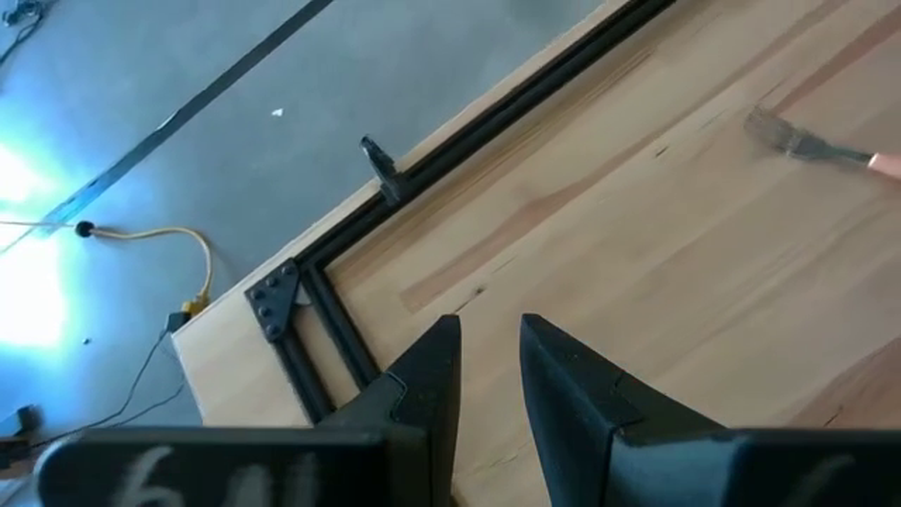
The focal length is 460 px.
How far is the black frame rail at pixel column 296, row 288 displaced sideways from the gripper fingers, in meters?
0.163m left.
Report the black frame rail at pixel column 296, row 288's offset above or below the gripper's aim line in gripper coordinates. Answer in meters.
0.122m down.
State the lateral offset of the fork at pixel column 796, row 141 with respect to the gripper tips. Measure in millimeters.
268mm right.
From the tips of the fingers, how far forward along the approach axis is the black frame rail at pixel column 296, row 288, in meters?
About 0.305m.
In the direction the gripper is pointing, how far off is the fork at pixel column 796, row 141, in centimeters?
About 28.2cm.
